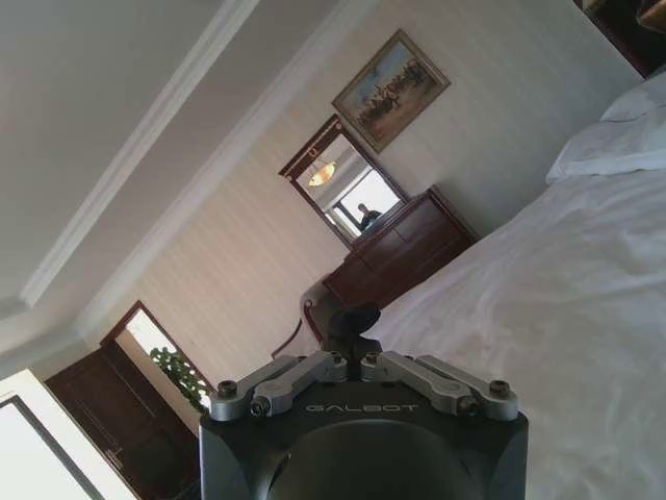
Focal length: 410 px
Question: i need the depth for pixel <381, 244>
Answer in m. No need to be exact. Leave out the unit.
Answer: 3.2

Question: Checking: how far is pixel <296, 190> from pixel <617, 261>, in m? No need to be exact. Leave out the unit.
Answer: 3.3

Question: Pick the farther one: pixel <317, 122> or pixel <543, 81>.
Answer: pixel <317, 122>

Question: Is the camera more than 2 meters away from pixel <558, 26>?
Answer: Yes.

